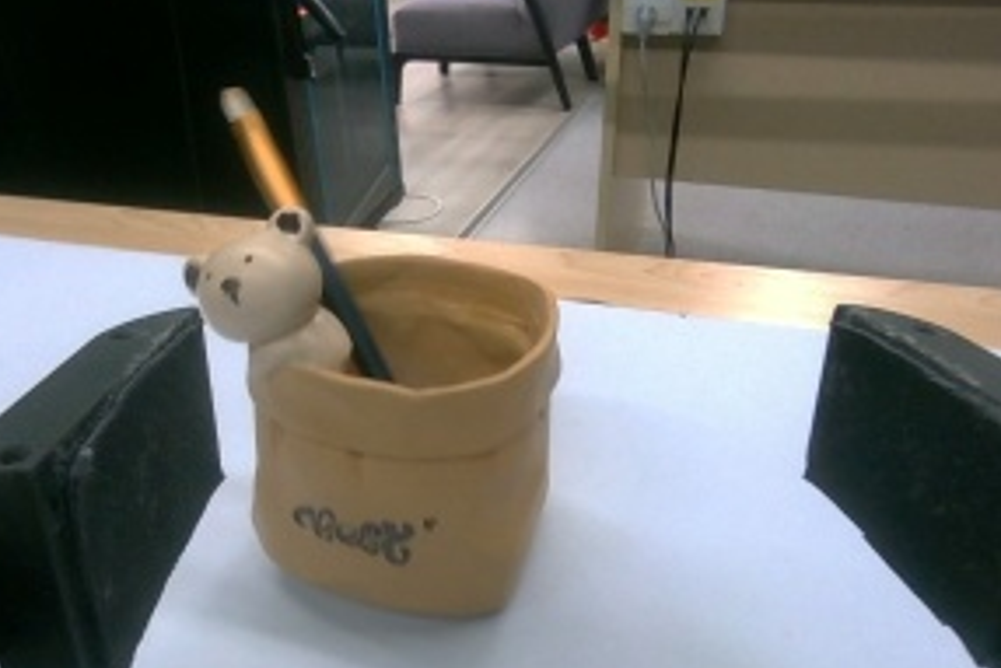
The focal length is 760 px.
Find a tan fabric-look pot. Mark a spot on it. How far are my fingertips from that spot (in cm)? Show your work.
Where the fingertips would meet: at (521, 415), depth ≈ 11.2 cm
Tan fabric-look pot: at (404, 466), depth ≈ 17.4 cm
Ahead = object depth − fingertip depth = 17.4 − 11.2 = 6.2 cm
Right of the fingertips ≈ -2.2 cm
Down from the fingertips ≈ 1.6 cm
Distance = √(ahead² + right² + down²) = √(6.2² + (-2.2)² + 1.6²) = 6.8 cm
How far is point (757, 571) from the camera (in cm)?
21.6
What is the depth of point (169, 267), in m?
0.401
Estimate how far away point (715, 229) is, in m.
2.148
